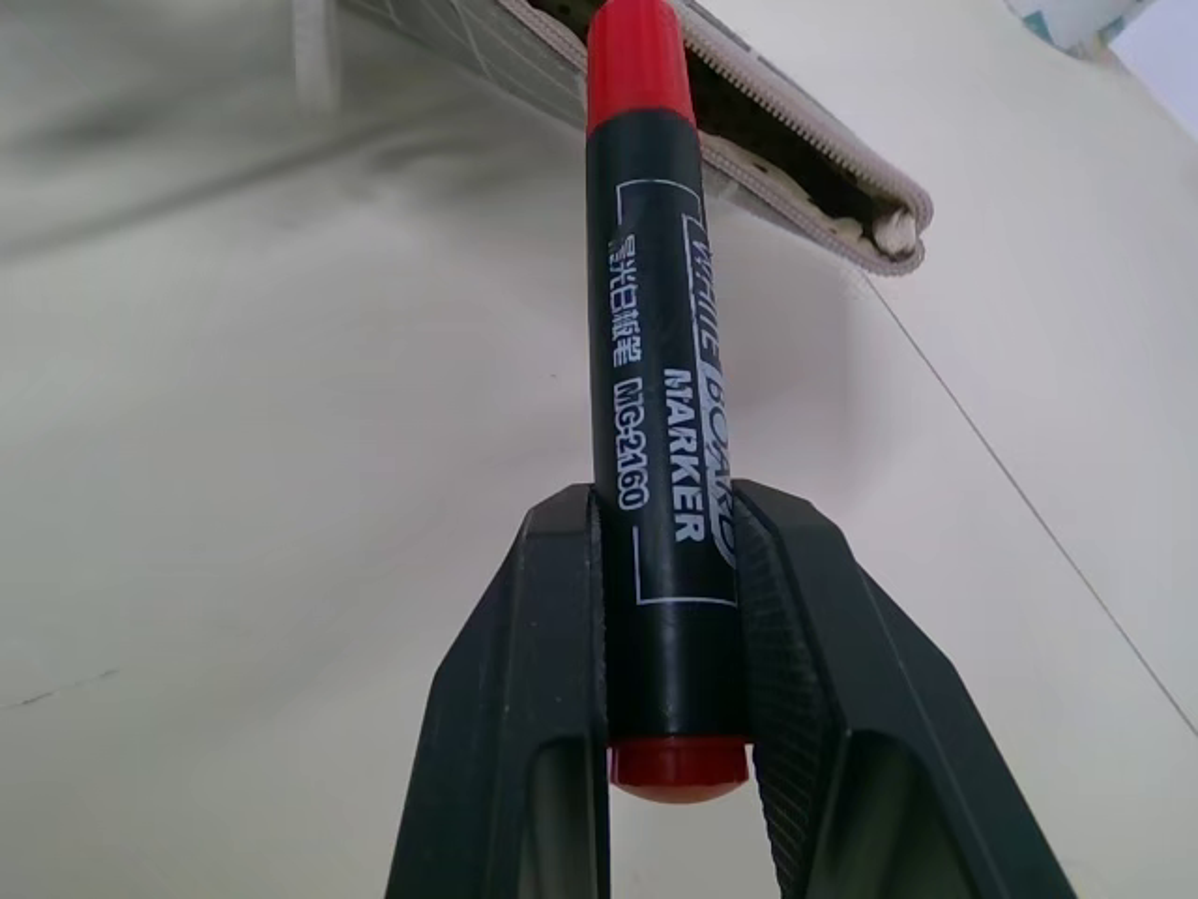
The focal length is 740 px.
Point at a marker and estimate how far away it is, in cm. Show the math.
Location: (659, 422)
Edge pixels: (592, 404), (723, 397)
Size in the image = √((723 − 592)² + (404 − 397)²) = 131 px
Actual size ≈ 1.6 cm
Depth = focal length × actual size ÷ size in the image = 740 × 1.6 ÷ 131 = 9.0 cm
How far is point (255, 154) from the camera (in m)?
0.208
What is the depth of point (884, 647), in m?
0.063
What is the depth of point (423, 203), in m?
0.220
